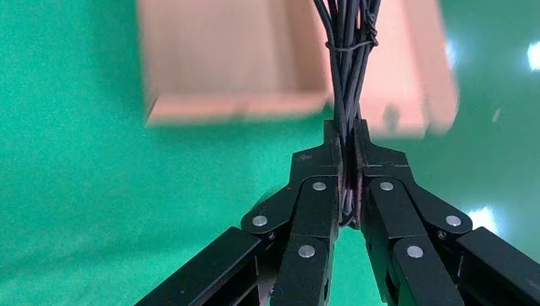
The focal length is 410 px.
1. Does the camera see the surface at (154, 129) from a shorter distance than the surface at (450, 14)? Yes or no?
yes
2. Which sits further from the lens, the surface at (486, 96) or the surface at (73, 156)?
the surface at (486, 96)
3. distance camera the surface at (96, 219)
Use mm. A rough figure will do.
about 383 mm
